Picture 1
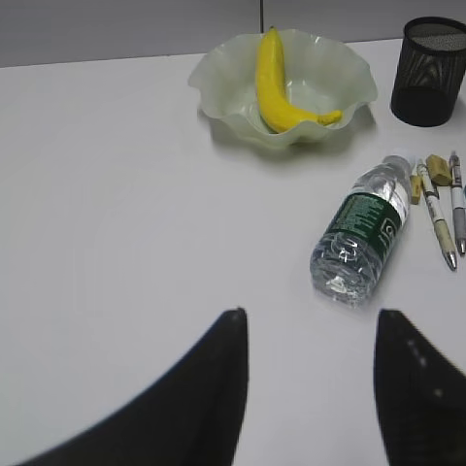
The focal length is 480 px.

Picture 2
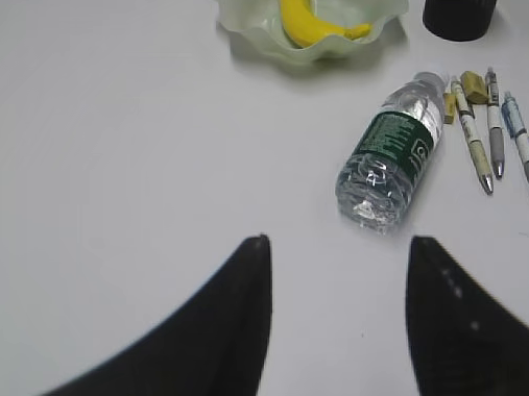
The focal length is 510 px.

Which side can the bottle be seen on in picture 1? Right
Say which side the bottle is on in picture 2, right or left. Right
